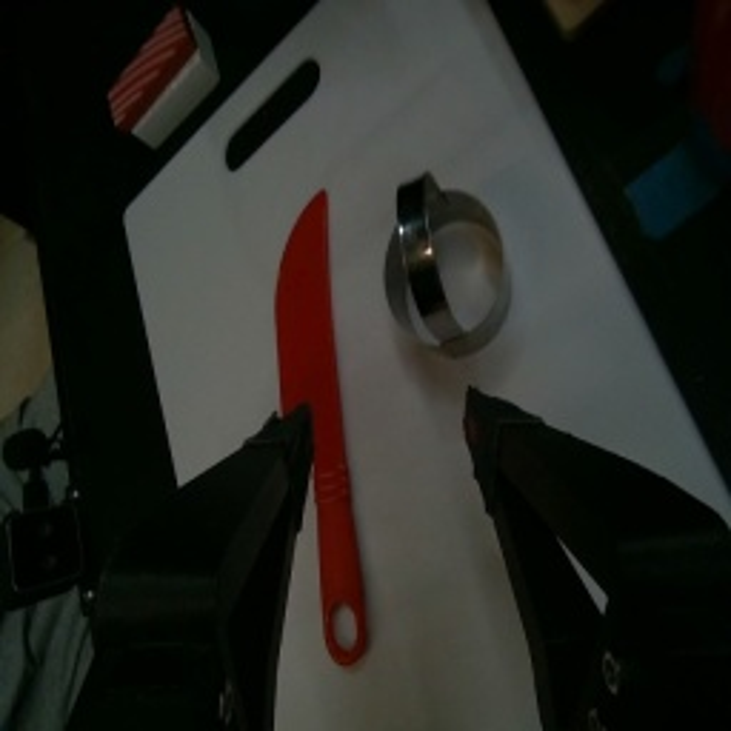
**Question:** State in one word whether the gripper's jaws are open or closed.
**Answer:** Open

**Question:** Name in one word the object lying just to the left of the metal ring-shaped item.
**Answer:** Knife

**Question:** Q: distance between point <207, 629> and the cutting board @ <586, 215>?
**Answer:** 19.2 centimeters

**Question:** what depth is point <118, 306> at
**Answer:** 31.1 centimeters

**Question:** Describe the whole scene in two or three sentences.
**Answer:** A dark two-fingered gripper reaches over a white cutting board with a slot-shaped handle hole, set on a dark surface. A red knife and a shiny metal ring-shaped item with a strap-like handle lie on the board. A small red-and-white striped block sits beyond the board at the upper left, and the lighting is dim.

